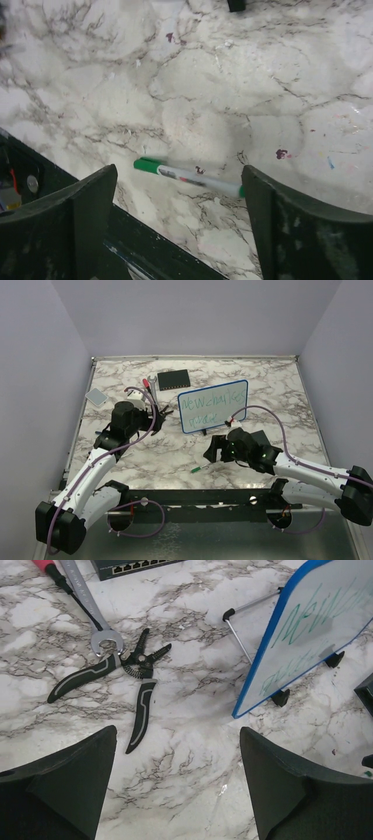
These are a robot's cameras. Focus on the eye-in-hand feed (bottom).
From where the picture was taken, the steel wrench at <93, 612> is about 311 mm away.
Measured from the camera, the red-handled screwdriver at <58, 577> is 302 mm away.
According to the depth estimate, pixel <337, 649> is 385 mm from the camera.
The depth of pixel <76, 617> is 312 mm.
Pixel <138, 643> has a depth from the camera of 318 mm.
